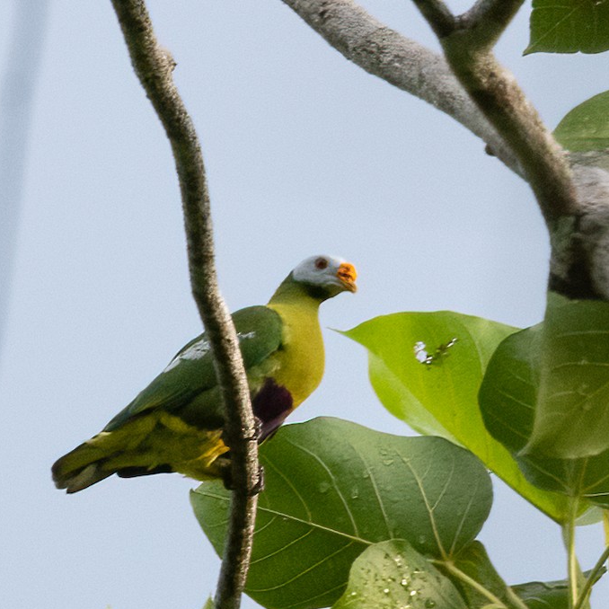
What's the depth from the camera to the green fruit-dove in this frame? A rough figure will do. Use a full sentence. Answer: Seen from the camera, the green fruit-dove lies at a depth of 1.26 m.
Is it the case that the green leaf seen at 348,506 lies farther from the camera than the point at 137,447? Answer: no
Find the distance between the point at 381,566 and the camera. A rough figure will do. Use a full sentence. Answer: The range from the camera to the point at 381,566 is 0.90 m.
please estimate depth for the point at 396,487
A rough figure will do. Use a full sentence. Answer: The point at 396,487 appears at a camera distance of 0.99 m.
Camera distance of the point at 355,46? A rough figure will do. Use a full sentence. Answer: From where the picture was taken, the point at 355,46 is about 0.97 m away.
